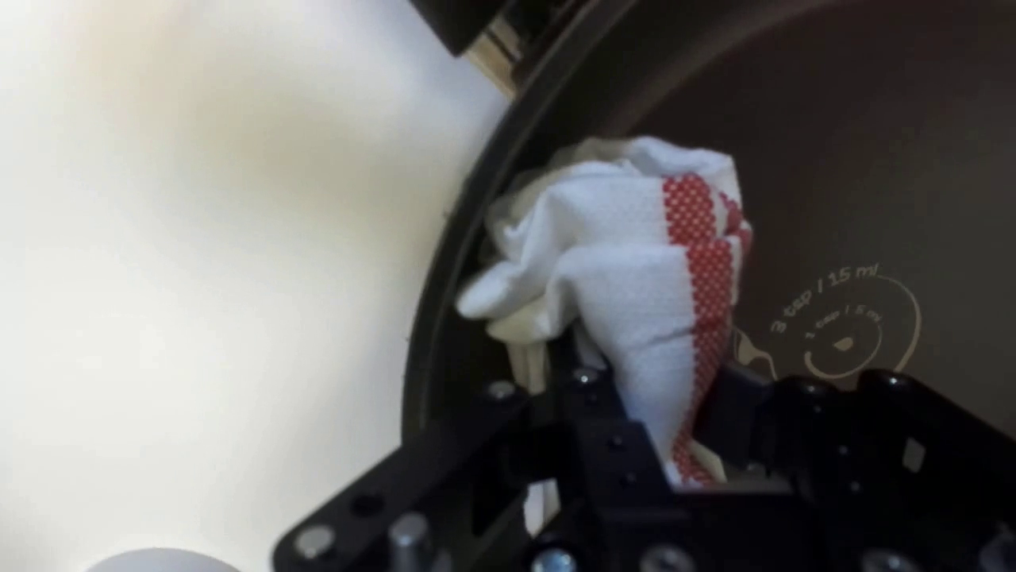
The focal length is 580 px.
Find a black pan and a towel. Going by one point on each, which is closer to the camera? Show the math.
Black pan: at (833, 175), depth ~ 20.1 cm
Towel: at (635, 262), depth ~ 13.0 cm
Depths: 13.0 < 20.1
Closer: towel
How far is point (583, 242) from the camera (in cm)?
13.6
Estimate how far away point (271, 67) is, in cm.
16.7
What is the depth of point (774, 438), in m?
0.101
